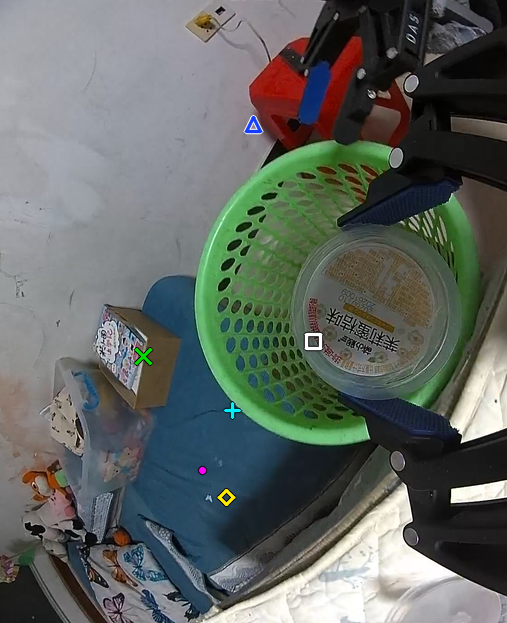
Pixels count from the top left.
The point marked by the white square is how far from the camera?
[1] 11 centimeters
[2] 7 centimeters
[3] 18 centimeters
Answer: 1
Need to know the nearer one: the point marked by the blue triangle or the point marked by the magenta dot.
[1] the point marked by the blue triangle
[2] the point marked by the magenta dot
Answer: 2
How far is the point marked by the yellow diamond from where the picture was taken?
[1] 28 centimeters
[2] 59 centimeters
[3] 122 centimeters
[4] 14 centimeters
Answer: 2
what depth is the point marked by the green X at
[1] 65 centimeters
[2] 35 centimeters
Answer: 1
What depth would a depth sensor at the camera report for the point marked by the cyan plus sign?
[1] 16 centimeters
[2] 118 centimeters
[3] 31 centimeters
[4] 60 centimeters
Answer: 4
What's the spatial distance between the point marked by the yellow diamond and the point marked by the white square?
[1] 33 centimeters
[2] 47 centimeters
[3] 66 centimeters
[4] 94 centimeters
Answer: 3
